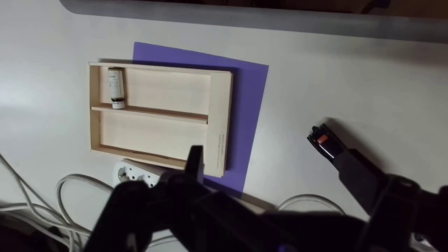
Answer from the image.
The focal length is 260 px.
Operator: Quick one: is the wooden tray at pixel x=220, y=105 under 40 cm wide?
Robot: yes
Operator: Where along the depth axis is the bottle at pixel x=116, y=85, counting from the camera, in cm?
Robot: 48.5 cm
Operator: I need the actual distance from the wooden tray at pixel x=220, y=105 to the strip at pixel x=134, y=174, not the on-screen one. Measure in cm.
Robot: 22.7 cm
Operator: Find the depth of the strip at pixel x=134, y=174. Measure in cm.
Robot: 51.0 cm
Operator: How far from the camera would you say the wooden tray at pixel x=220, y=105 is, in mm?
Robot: 435 mm
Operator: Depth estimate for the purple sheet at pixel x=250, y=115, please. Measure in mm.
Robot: 450 mm
